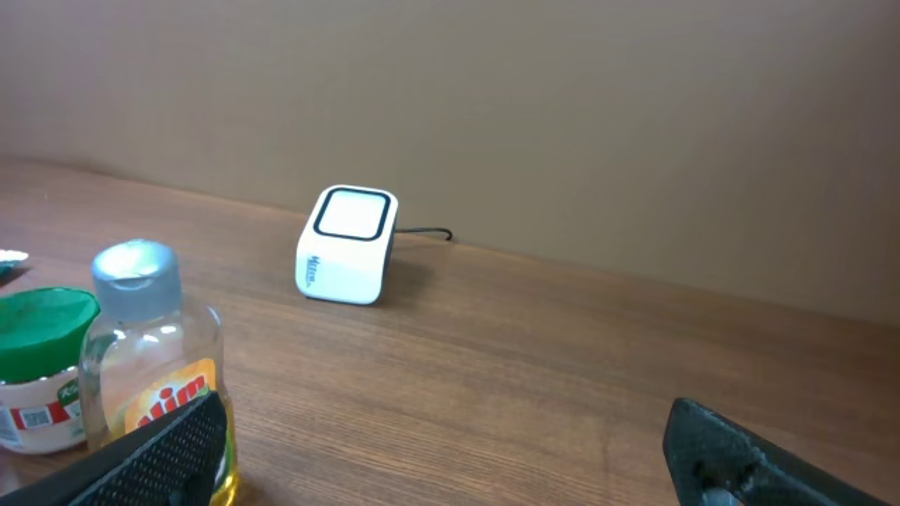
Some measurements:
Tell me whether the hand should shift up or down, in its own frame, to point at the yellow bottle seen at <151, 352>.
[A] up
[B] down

[B] down

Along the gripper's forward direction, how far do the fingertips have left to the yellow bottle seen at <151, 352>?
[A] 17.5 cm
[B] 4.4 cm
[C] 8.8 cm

[C] 8.8 cm

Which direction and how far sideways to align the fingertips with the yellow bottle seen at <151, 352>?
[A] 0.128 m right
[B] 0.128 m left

[B] 0.128 m left

